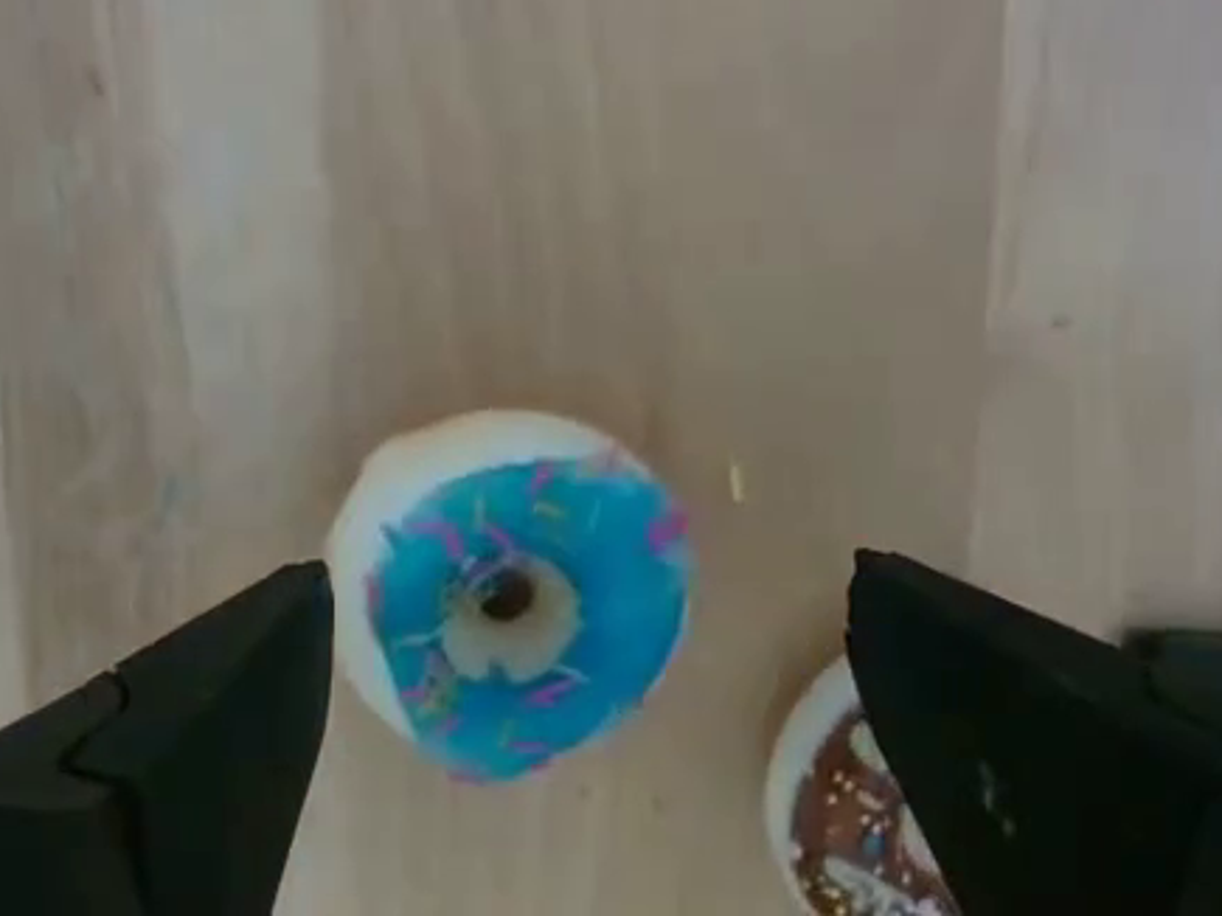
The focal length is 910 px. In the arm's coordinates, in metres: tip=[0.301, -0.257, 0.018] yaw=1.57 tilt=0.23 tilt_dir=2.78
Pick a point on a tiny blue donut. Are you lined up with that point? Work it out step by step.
Tiny blue donut: at (512, 597)
Going straight down, the gripper lands at: (571, 557)
Gap right in the picture ≈ -0.007 m
Gap up in the picture ≈ -0.007 m
Picture right, in the arm's axes = (cos(yaw), sin(yaw)) = (cos(1.57), sin(1.57)) = (0.001, 1.000)
Picture up, in the arm's axes = (-sin(yaw), cos(yaw)) = (-1.000, 0.001)
Move = gap right × picture right + gap up × picture up = -0.007 × (0.001, 1.000) + (-0.007) × (-1.000, 0.001) = (0.007, -0.007) m
New position = tip + move = (0.301, -0.257) + (0.007, -0.007) = (0.308, -0.264) m
Distance to move = √(0.007² + (-0.007)²) = 0.010 m
Lined up (within 0.02 m)? 0.010 < 0.02, so yes
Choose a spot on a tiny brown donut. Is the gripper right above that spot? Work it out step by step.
Tiny brown donut: at (861, 810)
Going straight down, the gripper lands at: (571, 557)
Gap right in the picture ≈ 0.040 m
Gap up in the picture ≈ -0.036 m
Picture right, in the arm's axes = (cos(yaw), sin(yaw)) = (cos(1.57), sin(1.57)) = (0.001, 1.000)
Picture up, in the arm's axes = (-sin(yaw), cos(yaw)) = (-1.000, 0.001)
Move = gap right × picture right + gap up × picture up = 0.040 × (0.001, 1.000) + (-0.036) × (-1.000, 0.001) = (0.036, 0.040) m
New position = tip + move = (0.301, -0.257) + (0.036, 0.040) = (0.337, -0.217) m
Distance to move = √(0.036² + 0.040²) = 0.054 m
Lined up (within 0.02 m)? 0.054 ≥ 0.02, so no
